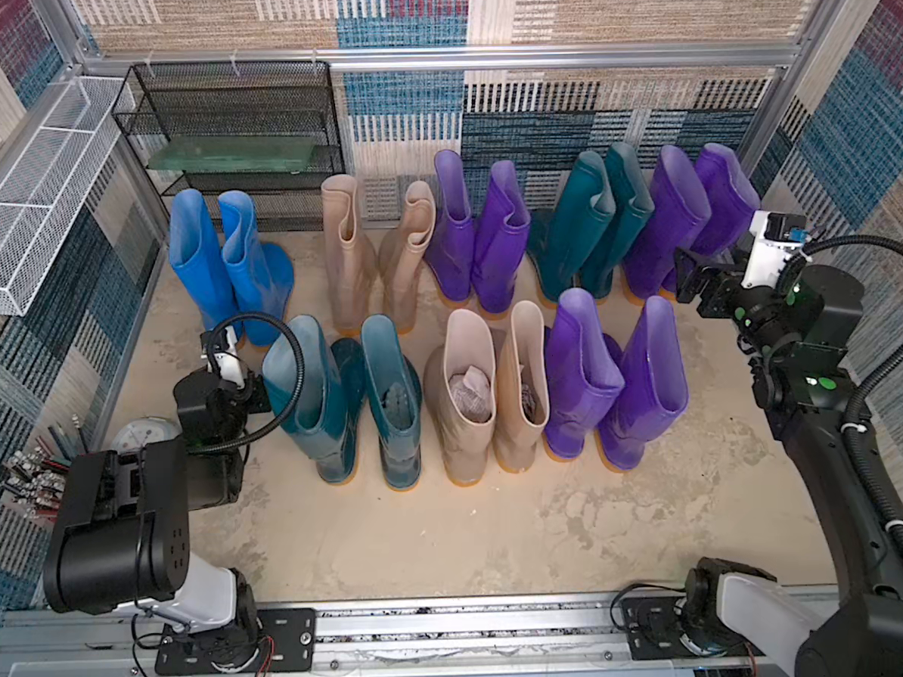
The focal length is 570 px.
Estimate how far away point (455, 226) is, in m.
0.87
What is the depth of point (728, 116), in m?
1.09
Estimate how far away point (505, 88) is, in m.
1.04
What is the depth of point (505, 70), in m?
1.00
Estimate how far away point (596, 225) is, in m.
0.90
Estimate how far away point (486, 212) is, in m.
0.96
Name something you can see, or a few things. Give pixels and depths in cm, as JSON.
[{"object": "black wire mesh shelf", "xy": [271, 132], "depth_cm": 109.6}, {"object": "green tray on shelf", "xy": [184, 153], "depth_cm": 99.7}]
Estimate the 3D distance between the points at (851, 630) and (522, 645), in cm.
44.4
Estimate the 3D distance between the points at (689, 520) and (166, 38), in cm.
110.8
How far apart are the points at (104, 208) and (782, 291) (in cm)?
108.4
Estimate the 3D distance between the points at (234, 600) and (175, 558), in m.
0.23
